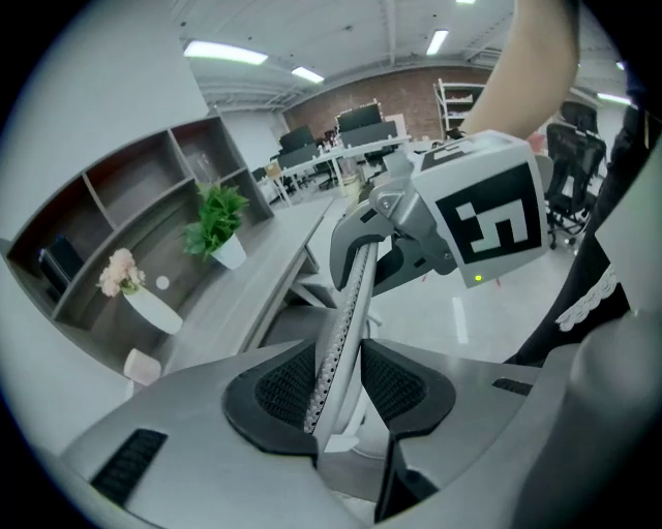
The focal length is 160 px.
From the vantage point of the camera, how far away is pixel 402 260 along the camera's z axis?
135mm

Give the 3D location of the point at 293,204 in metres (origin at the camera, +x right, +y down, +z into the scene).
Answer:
(-0.889, -1.288, 3.188)

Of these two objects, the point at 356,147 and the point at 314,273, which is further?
the point at 356,147

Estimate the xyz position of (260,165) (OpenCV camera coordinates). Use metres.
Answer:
(-1.997, -2.636, 3.565)

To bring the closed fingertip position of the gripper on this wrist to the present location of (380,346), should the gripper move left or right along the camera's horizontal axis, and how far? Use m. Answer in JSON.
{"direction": "right", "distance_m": 0.019}

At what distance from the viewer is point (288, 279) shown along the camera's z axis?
1.480 feet

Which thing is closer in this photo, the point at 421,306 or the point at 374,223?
the point at 374,223

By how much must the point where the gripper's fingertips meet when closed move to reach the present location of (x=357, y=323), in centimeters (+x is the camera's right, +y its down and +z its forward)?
(0.8, -1.2, -0.7)

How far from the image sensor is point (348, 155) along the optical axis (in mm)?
2128

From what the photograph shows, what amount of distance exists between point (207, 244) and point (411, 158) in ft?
1.754

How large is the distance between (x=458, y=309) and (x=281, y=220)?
1106 millimetres

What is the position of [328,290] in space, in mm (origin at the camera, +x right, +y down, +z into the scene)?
(-27, 125, 703)

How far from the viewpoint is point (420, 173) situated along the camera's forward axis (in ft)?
0.219

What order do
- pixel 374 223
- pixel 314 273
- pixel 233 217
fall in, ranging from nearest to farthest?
1. pixel 374 223
2. pixel 233 217
3. pixel 314 273

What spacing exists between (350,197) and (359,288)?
2709mm

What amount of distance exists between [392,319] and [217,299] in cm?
88.5

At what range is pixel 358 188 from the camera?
259.5 cm

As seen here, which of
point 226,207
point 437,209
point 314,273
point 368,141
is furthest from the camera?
point 368,141

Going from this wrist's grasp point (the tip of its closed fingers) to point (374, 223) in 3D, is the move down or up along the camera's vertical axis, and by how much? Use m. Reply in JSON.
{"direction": "up", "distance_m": 0.085}

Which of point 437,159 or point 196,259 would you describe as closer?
point 437,159

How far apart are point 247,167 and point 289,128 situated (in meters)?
5.487

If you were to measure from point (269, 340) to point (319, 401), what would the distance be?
79.0 centimetres

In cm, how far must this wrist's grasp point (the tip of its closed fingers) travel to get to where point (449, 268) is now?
10.6

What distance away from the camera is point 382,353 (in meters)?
0.074

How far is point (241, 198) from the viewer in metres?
0.477

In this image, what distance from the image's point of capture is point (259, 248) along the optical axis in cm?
54.3

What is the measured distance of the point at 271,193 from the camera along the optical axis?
3864 millimetres
